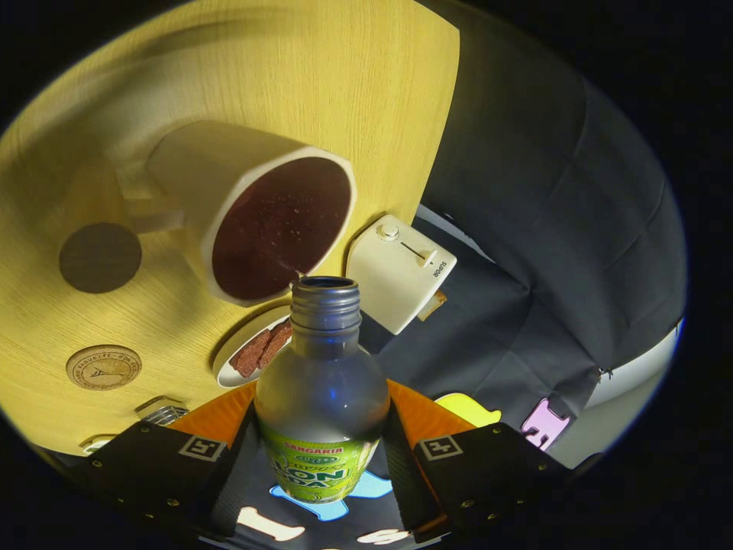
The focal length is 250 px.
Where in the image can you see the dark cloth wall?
(540,229)

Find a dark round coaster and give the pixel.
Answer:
(99,257)

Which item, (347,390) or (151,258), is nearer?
(347,390)

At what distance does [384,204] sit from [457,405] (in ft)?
2.163

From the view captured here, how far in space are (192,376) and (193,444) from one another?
324 millimetres

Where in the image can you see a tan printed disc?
[103, 367]

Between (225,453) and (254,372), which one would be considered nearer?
(225,453)

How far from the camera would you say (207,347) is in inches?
10.77

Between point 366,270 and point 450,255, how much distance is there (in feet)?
0.464

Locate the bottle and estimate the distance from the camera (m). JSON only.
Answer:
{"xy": [323, 397], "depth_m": 0.086}

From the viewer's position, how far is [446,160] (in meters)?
0.681

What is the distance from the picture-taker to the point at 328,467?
8.5 cm

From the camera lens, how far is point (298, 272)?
0.130m

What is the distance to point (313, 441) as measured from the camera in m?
0.080

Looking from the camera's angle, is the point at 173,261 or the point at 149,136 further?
the point at 173,261

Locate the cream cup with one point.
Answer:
(258, 221)

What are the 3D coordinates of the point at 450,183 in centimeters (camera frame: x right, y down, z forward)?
(28.7, -34.0, 74.3)

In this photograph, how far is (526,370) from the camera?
70.3 cm

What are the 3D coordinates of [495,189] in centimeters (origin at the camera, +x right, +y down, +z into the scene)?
(40.2, -29.3, 64.7)

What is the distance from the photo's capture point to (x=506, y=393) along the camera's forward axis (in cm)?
65.3

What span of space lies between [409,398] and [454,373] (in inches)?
25.86

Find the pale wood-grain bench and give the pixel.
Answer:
[59, 321]

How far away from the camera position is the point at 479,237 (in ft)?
2.728
